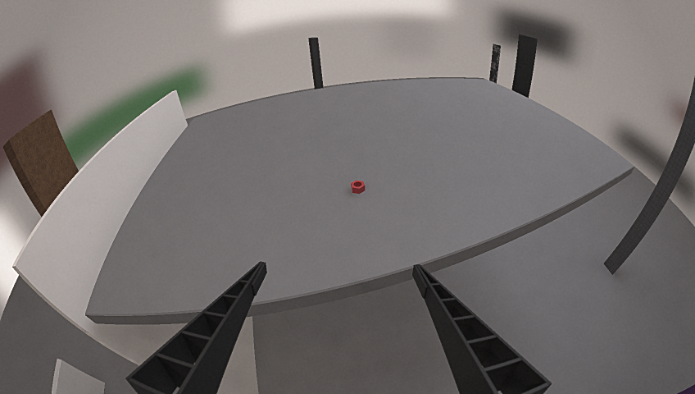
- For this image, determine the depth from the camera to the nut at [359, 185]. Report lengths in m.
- It's roughly 0.38 metres from the lens.
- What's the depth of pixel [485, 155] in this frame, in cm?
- 44 centimetres, roughly.
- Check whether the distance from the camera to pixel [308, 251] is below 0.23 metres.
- nope
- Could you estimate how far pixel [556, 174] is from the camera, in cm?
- I'd say 38 centimetres.
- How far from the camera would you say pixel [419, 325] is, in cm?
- About 104 centimetres.
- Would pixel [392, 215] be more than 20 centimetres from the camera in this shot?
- yep
